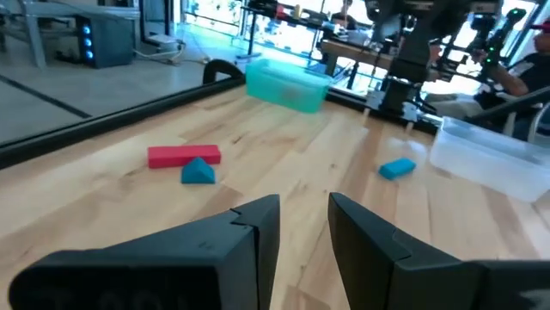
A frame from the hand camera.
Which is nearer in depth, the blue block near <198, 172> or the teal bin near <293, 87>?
blue block
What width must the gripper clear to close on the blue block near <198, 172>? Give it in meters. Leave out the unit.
0.037
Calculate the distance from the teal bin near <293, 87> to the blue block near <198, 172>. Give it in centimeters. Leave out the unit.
34.1
